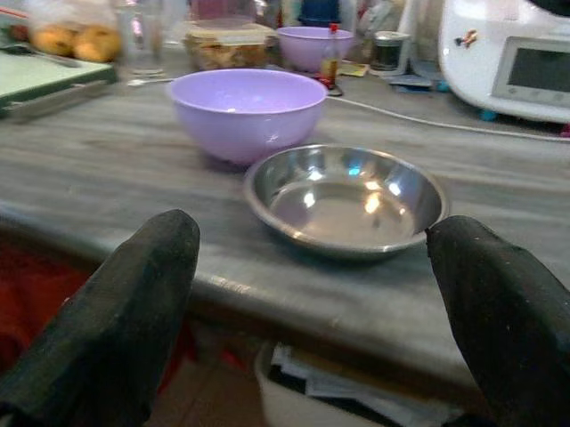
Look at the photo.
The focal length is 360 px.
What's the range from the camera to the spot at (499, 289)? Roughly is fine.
7 cm

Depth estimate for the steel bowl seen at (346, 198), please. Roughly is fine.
27 cm

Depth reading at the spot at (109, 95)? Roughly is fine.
49 cm

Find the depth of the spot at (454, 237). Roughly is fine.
9 cm

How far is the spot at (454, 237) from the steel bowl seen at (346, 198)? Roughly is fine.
18 cm

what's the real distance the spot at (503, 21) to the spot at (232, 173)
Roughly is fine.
40 cm

